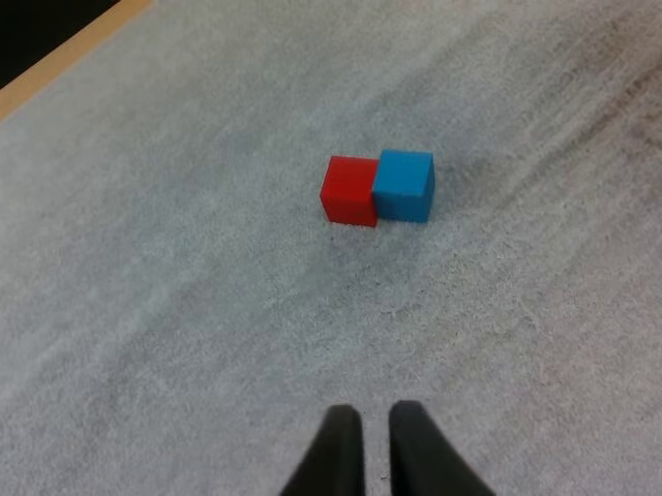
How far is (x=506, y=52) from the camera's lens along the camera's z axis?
56.0 cm

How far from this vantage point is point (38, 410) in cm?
47.5

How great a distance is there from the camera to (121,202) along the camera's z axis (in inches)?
21.86

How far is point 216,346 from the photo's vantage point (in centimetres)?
47.5

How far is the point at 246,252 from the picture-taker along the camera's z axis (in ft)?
1.674

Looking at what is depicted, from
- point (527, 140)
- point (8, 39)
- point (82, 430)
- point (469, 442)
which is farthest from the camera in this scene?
point (8, 39)

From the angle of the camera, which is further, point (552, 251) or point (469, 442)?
point (552, 251)

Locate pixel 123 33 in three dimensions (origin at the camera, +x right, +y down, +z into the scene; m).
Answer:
(-0.228, -0.234, 0.658)

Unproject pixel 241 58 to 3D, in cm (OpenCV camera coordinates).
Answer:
(-9.9, -19.5, 61.3)

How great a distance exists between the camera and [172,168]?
0.563 meters

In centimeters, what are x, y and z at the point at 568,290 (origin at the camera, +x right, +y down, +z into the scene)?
(15.8, 2.2, 44.7)

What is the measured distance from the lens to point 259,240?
514 mm

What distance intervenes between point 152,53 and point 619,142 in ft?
1.461

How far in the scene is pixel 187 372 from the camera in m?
0.469

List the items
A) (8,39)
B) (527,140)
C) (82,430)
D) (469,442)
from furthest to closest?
(8,39) > (527,140) > (82,430) > (469,442)

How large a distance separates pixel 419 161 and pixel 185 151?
22.7 cm

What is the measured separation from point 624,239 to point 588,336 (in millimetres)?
82

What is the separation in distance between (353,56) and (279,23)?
9.2 centimetres

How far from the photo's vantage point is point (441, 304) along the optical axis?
1.508ft

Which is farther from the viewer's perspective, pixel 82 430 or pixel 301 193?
pixel 301 193

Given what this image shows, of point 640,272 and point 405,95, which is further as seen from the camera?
point 405,95

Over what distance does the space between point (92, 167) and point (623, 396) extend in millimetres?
475

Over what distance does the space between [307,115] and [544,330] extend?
0.916ft
